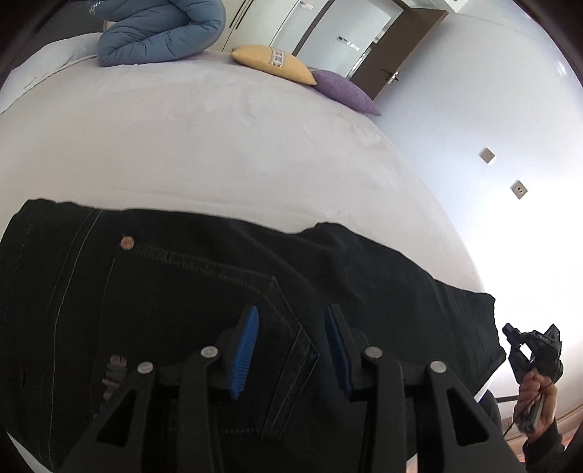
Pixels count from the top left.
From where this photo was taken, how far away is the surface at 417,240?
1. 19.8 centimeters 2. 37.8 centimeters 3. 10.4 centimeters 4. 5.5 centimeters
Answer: 2. 37.8 centimeters
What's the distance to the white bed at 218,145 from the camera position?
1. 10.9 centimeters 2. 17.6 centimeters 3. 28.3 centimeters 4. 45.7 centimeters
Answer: 3. 28.3 centimeters
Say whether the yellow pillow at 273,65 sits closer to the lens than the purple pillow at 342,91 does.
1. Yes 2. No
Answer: 1. Yes
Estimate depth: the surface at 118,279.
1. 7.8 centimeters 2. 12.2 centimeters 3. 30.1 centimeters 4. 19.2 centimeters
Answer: 2. 12.2 centimeters
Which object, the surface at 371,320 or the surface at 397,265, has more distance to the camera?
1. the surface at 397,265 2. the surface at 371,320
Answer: 1. the surface at 397,265
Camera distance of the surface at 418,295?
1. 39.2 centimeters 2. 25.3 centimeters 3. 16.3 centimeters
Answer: 2. 25.3 centimeters
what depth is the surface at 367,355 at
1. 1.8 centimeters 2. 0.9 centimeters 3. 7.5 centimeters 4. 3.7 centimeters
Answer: 3. 7.5 centimeters
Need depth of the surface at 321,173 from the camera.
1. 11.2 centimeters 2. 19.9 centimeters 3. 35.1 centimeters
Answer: 3. 35.1 centimeters
